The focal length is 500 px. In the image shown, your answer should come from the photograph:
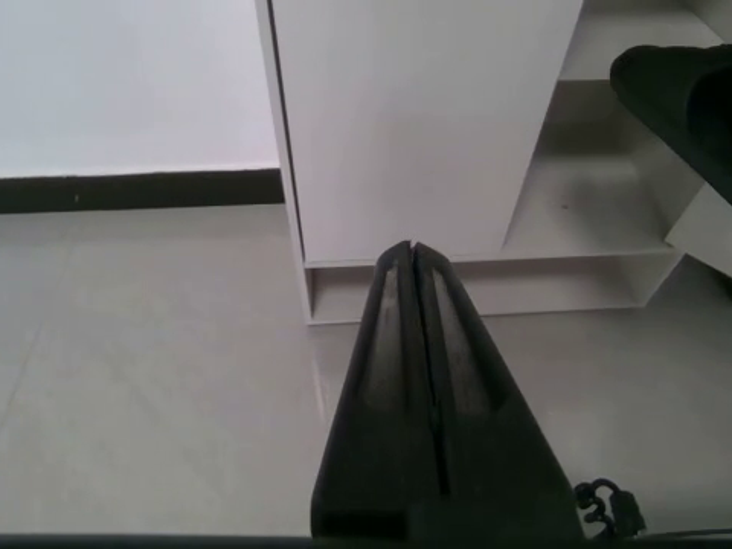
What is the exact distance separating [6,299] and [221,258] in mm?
265

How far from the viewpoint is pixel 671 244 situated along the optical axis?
0.52 m

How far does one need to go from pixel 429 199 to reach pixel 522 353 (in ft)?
0.83

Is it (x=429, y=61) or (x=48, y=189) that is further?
(x=48, y=189)

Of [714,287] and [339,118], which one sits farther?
[714,287]

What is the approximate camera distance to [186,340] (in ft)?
1.94

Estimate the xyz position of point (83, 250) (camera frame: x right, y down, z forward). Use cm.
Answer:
(-37.9, -3.1, 66.3)

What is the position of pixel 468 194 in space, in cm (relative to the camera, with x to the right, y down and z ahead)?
(9.5, -7.4, 46.0)

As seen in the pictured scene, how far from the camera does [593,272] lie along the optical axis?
0.65 meters

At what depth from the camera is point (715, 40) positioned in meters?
0.46

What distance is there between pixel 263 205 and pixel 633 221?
0.48 meters

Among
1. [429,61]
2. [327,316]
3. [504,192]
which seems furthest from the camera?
[327,316]

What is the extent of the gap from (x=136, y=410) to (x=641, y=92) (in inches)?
21.66

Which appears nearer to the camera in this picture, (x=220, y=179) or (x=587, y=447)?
(x=587, y=447)

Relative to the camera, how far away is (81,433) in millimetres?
521

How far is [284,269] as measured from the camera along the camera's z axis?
0.66 meters

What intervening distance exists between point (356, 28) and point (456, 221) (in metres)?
0.21

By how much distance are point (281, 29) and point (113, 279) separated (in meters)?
0.44

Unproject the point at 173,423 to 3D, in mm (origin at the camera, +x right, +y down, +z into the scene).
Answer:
(-208, 160, 531)

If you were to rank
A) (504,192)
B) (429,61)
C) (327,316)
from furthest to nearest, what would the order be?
(327,316) → (504,192) → (429,61)

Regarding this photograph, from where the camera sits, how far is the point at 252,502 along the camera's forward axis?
0.49m

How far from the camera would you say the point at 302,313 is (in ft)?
2.04

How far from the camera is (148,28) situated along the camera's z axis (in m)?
0.54
